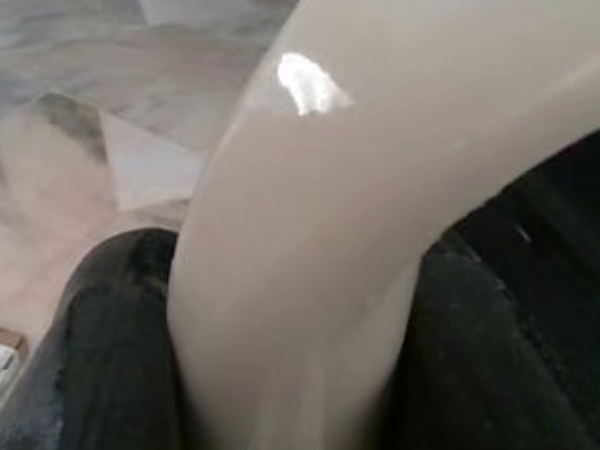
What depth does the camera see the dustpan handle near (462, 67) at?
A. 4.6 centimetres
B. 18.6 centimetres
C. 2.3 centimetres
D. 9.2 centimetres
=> D
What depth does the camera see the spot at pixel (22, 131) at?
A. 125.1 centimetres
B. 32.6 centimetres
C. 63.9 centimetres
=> A
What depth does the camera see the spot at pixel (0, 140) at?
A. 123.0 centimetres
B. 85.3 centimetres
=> A
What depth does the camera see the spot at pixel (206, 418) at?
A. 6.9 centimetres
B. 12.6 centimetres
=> A
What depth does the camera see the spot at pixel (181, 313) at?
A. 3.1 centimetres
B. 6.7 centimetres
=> B
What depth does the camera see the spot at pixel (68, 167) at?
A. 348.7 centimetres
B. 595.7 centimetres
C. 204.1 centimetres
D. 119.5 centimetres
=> D
